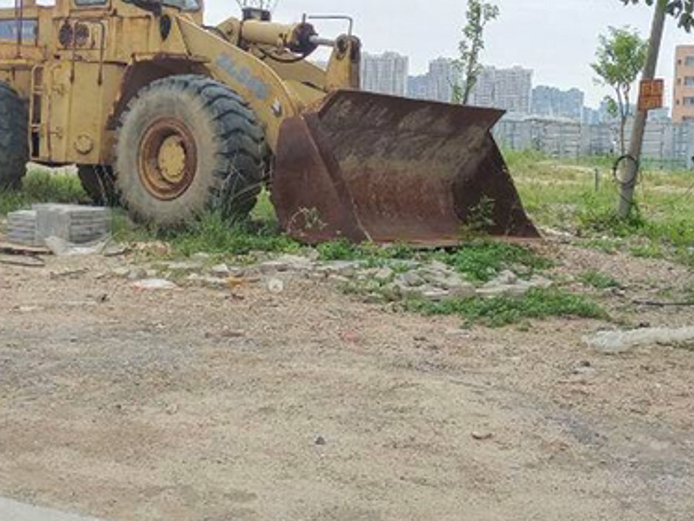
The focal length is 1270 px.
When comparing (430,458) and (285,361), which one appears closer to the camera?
(430,458)

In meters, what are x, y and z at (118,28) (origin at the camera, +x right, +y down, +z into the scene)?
(-2.39, -2.43, 13.21)

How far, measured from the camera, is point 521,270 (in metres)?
11.4

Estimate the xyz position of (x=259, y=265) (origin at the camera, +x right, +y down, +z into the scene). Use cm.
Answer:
(-74, 3, 1085)

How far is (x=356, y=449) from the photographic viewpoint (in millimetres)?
5715

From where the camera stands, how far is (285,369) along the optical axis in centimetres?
713

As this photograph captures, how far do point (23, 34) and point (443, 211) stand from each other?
18.1ft

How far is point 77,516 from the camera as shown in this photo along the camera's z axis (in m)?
4.68

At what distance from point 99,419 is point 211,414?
1.72ft

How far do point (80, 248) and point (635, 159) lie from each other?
956cm

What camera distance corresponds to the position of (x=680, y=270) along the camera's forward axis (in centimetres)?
1310

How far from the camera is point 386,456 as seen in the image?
221 inches

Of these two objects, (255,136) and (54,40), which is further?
(54,40)

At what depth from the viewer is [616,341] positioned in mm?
8198

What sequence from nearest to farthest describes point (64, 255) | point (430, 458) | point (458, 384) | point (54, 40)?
point (430, 458), point (458, 384), point (64, 255), point (54, 40)

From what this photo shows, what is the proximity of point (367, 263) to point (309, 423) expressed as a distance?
15.9 feet

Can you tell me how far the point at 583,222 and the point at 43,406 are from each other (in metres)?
12.5

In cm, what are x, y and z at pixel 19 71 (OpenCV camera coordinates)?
(-385, -222, 1491)

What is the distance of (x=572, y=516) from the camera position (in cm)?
495

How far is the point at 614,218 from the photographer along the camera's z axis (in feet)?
57.9

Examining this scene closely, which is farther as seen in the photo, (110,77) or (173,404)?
(110,77)

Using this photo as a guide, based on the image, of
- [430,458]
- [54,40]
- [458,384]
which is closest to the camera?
[430,458]

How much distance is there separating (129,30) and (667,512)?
9444 millimetres
